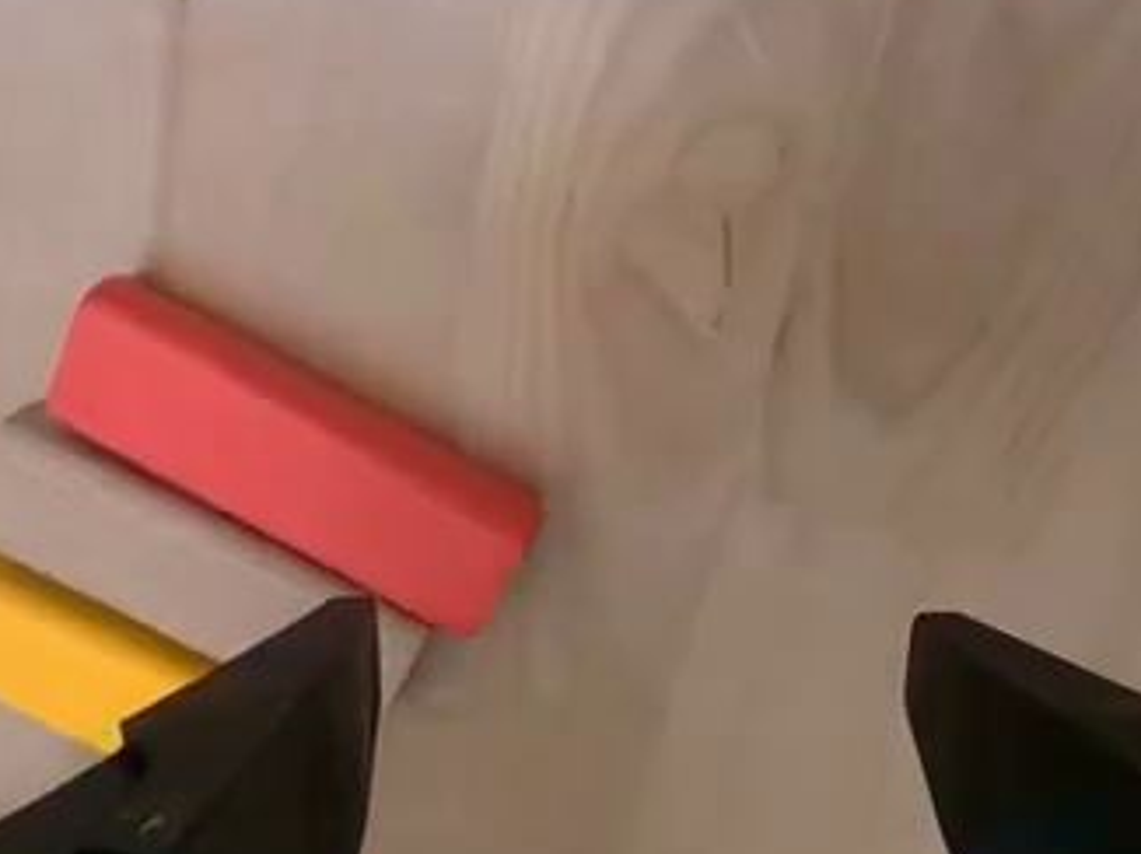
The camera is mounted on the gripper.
Operator: Going to the yellow block seen at [15, 638] after the red block seen at [250, 432], would the gripper head right or left?
Robot: Left.
Operator: Suppose I rotate this shot 90° clockwise to make it portrait. Will the red block seen at [250, 432] sit higher or lower in the frame than the yellow block seen at [15, 638]?
Robot: Lower.
